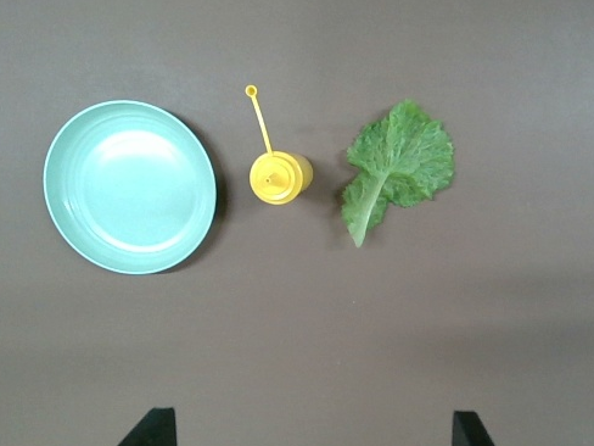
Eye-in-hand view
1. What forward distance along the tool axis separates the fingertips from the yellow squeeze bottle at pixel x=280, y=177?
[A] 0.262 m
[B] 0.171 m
[A]
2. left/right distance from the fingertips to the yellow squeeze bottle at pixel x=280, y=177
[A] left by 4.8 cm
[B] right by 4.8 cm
[A]
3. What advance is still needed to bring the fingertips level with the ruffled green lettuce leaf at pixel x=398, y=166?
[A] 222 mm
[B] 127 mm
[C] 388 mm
[C]
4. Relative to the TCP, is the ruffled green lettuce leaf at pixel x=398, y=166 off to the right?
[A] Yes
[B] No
[A]
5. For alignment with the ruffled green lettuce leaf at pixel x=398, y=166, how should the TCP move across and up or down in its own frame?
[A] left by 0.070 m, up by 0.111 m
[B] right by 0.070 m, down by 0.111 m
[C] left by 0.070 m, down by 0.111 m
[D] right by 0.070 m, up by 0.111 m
[D]
